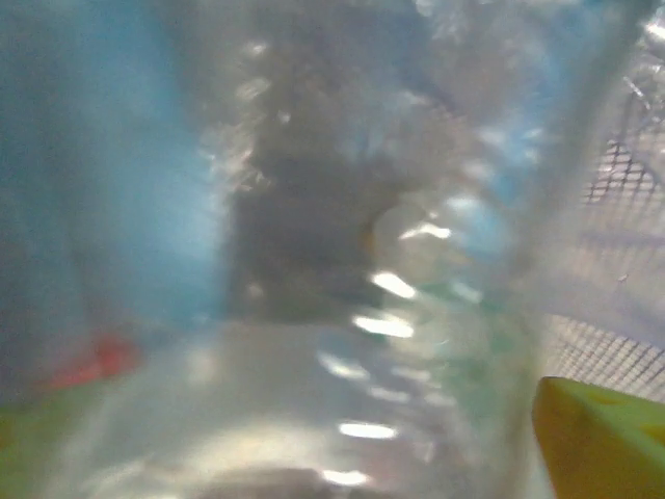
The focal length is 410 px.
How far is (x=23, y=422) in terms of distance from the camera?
0.231ft

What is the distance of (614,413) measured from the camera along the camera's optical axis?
0.234 ft

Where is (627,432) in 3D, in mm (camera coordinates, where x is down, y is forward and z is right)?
(30, 65, 48)

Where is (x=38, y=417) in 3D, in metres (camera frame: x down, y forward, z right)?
(0.030, 0.072, -0.053)

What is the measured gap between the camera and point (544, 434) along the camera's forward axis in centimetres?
8.8

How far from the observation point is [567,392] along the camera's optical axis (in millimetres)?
80

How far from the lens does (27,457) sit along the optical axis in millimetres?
61

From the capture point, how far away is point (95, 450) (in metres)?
0.076

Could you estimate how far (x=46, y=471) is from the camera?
0.064 m

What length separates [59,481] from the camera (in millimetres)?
67
